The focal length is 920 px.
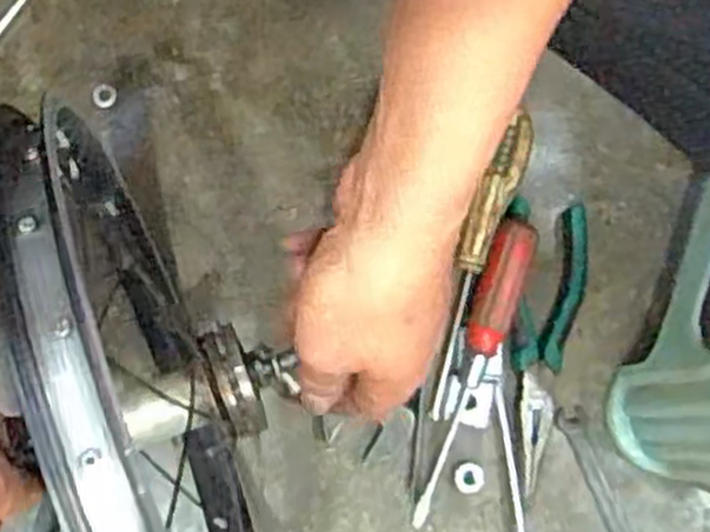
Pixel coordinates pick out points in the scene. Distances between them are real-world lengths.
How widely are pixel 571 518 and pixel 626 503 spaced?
3.6 cm

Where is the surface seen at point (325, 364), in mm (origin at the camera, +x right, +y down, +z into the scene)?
(-13, 39, 380)

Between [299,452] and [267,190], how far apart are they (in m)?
0.17

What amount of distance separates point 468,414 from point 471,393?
0.01 m

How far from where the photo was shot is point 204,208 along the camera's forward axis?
60.6 centimetres

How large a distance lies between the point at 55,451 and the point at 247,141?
0.36 meters

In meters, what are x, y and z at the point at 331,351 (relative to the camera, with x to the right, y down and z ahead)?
(-0.011, 0.034, 0.375)

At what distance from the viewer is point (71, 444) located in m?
0.29

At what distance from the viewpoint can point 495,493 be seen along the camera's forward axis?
0.60 metres

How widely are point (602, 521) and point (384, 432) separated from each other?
0.15 m

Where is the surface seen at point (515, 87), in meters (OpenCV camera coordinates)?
(0.054, -0.062, 0.322)

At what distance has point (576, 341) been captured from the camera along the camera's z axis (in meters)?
0.62

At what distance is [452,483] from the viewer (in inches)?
23.59

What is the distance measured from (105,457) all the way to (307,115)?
1.206 ft

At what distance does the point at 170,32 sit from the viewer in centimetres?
61.8

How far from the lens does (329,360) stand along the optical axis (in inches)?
14.88

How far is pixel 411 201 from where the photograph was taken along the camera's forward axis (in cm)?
33.8

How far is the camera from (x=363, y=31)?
0.63m
